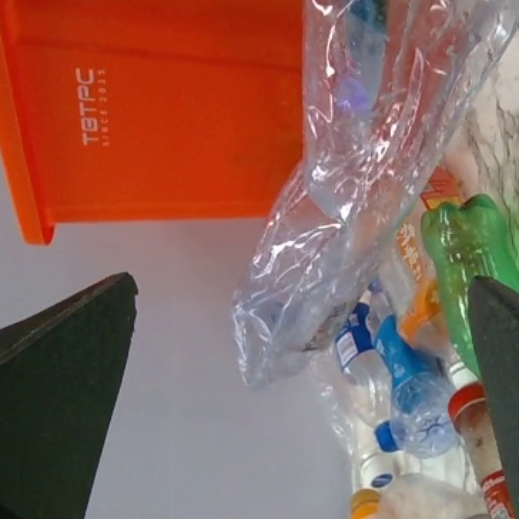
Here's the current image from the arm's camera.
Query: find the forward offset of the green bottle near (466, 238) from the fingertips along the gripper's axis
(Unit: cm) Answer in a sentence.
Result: Looking down the gripper's axis, the fingertips are behind the green bottle near (466, 238) by 15.9 cm.
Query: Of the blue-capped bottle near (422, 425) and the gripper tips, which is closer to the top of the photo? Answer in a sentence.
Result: The gripper tips are closer to the top edge than the blue-capped bottle near (422, 425).
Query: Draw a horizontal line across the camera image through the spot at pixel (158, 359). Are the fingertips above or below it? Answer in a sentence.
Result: The fingertips appear above the spot at pixel (158, 359) in the camera image.
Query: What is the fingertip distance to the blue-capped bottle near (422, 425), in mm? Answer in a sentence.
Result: The Euclidean distance from the gripper fingertips to the blue-capped bottle near (422, 425) is 380 mm.
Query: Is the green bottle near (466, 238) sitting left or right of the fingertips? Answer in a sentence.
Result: Measured against the claw, the green bottle near (466, 238) lies right.
